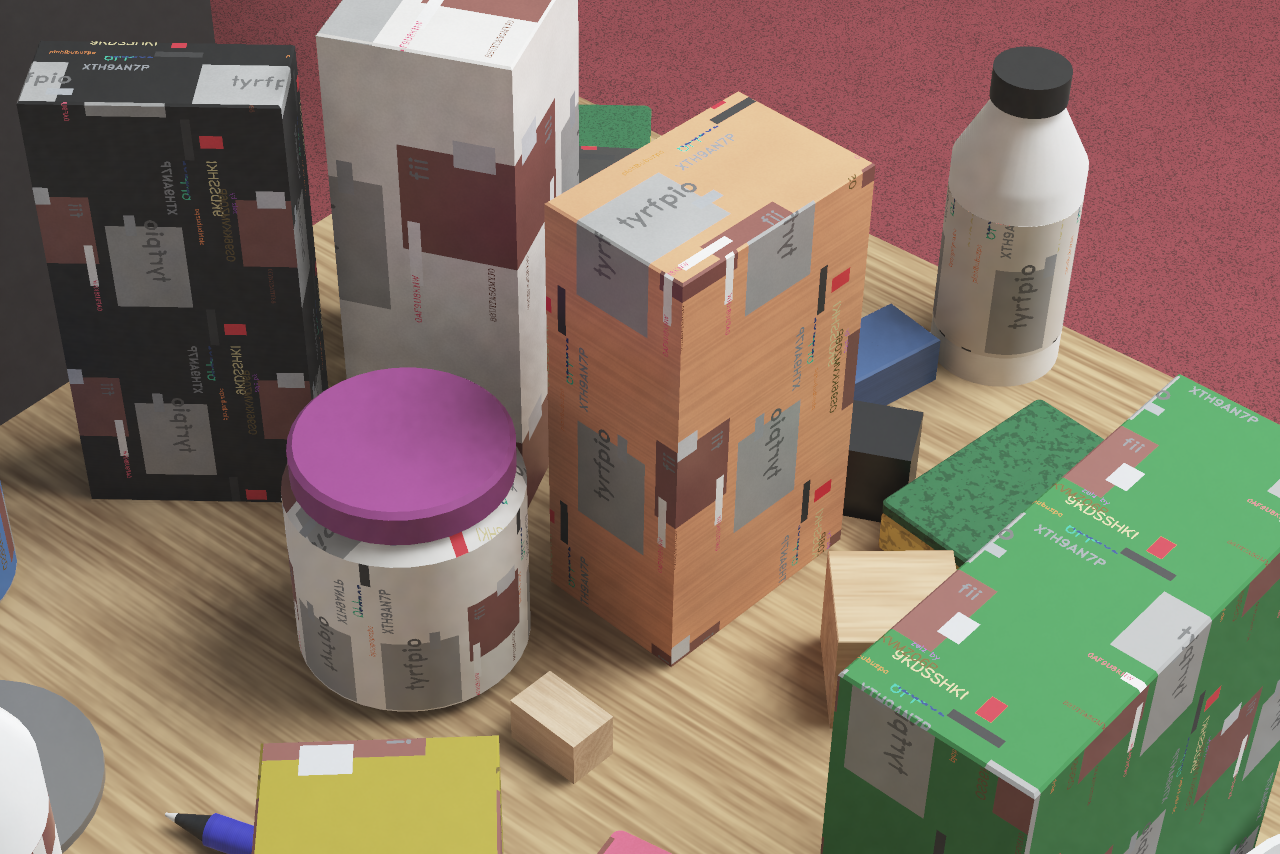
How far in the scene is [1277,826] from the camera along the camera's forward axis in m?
0.80

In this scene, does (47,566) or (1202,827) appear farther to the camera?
(47,566)

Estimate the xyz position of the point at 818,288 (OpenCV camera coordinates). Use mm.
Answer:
(60, -46, 798)

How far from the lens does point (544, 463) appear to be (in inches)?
36.27

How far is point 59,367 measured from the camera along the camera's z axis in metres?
1.33

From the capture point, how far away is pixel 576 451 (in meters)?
0.83

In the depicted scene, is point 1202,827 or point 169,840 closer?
point 1202,827

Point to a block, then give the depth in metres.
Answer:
[879, 456], 0.887 metres

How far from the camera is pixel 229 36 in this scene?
2289 mm

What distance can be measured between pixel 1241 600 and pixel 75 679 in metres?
0.42

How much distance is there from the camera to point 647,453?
0.80 m

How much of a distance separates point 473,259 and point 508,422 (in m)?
0.07

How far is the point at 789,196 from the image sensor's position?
771 millimetres

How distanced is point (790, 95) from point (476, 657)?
1471 millimetres

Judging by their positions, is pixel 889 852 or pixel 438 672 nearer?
pixel 889 852

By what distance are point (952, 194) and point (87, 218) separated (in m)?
0.33

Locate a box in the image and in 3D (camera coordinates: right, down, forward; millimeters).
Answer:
(178, 259), at (-161, -58, 835)

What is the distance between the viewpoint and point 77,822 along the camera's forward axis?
2.591 feet

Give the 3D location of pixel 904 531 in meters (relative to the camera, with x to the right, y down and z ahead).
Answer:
(0.097, 0.038, 0.879)
